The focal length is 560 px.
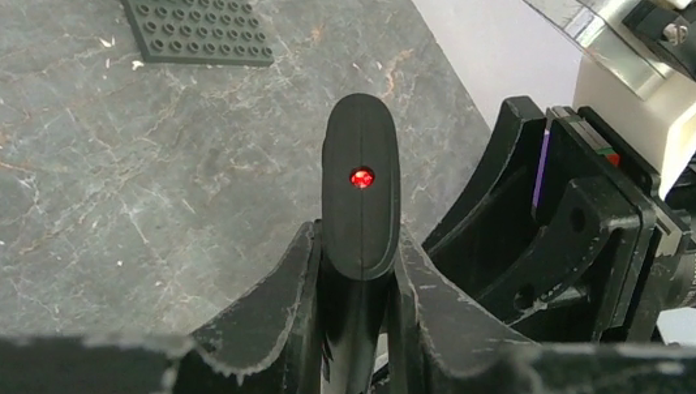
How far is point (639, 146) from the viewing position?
18.0 centimetres

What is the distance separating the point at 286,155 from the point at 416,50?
339 millimetres

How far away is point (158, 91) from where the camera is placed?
415mm

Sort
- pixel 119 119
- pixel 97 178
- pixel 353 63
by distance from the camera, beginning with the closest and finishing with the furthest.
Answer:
pixel 97 178, pixel 119 119, pixel 353 63

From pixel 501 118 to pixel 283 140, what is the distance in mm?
289

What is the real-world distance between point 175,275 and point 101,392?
1.126 feet

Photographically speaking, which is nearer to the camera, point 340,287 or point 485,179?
point 340,287

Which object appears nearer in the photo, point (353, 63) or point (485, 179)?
point (485, 179)

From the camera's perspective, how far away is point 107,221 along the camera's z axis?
0.345 meters

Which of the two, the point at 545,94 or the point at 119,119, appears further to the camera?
the point at 545,94

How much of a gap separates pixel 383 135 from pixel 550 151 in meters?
0.121

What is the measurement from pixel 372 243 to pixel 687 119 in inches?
4.67

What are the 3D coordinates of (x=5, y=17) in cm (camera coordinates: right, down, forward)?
(-21.8, -11.5, 35.6)

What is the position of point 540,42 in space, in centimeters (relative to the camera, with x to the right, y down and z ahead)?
(27.6, -22.2, 78.5)

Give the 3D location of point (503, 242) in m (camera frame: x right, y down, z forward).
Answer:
(0.065, 0.019, 0.234)

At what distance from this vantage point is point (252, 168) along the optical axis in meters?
0.445

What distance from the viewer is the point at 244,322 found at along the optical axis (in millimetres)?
87

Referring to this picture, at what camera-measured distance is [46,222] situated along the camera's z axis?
0.321 meters

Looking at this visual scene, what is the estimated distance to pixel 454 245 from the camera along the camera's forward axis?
235 mm

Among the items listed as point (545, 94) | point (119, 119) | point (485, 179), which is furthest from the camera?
point (545, 94)

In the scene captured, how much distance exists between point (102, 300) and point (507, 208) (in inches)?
9.13

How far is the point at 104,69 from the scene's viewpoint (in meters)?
0.391

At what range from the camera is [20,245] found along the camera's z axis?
306 mm
